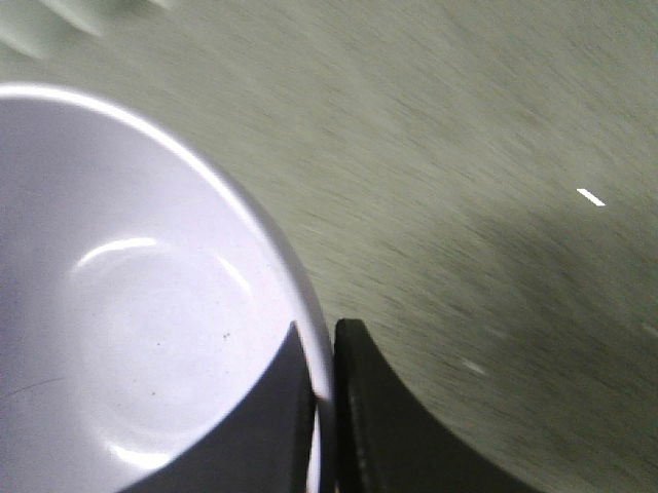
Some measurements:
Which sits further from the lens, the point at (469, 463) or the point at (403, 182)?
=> The point at (403, 182)
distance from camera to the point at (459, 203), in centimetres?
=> 31.4 cm
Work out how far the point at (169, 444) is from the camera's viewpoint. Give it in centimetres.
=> 15.2 cm
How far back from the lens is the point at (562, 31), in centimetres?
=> 32.7 cm
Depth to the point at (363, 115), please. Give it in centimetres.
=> 38.6 cm
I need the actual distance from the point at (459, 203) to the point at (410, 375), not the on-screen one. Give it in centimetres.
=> 10.8 cm
